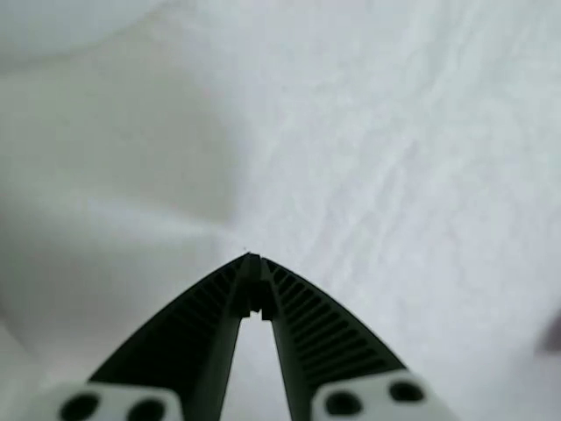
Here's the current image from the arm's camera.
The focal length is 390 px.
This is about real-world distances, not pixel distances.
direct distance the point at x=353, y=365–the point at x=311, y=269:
5.8 cm
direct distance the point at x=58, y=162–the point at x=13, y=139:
1.3 cm
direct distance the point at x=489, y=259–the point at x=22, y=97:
15.7 cm
